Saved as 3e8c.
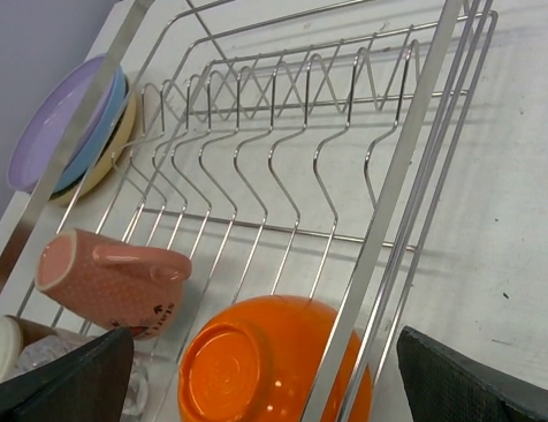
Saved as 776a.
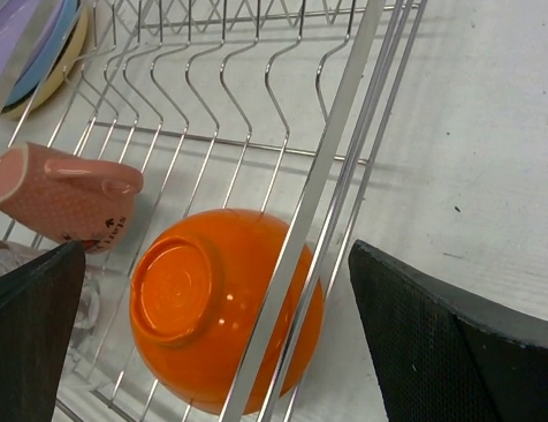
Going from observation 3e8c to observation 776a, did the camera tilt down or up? down
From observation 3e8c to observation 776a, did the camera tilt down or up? down
